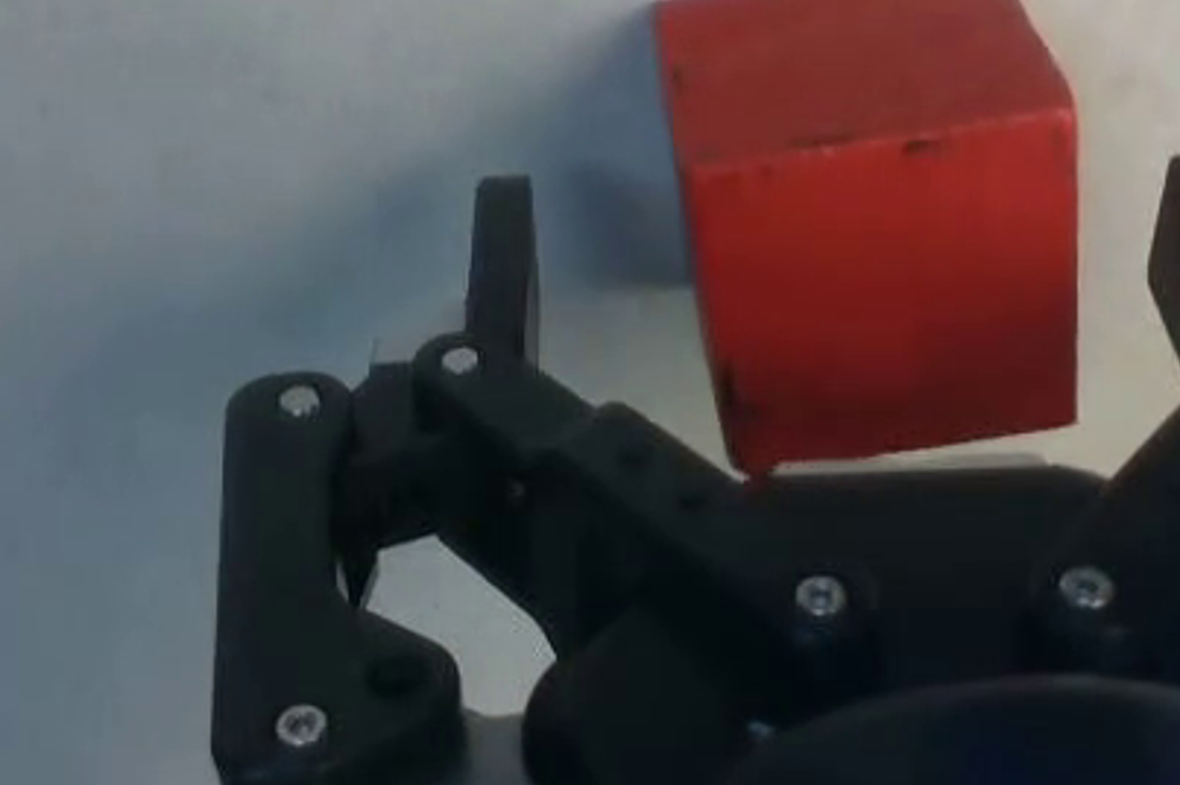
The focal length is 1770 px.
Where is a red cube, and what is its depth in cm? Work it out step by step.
Position in the image: (871, 115)
Edge pixels: (692, 239), (1076, 176)
Span in pixels = sqrt((1076 - 692)^2 + (239 - 176)^2) = 389 px
Real span: about 4.8 cm
Depth = focal length * real span / span in pixels = 1770 * 4.8 / 389 = 21.8 cm
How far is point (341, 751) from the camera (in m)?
0.142
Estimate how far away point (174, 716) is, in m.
0.341
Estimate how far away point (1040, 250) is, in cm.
22.7
